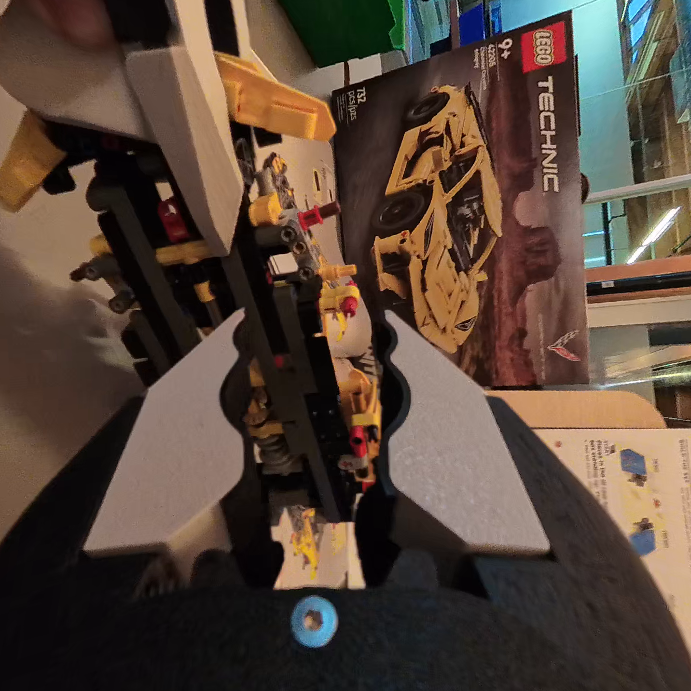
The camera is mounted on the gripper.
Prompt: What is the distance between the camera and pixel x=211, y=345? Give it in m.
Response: 0.108

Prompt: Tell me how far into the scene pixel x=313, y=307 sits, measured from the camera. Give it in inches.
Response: 6.1

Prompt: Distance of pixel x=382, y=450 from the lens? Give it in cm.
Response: 7.9

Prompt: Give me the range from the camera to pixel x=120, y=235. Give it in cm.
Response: 13.6

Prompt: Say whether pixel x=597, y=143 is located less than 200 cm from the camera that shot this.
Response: No.

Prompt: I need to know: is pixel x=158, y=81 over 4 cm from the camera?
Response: Yes.

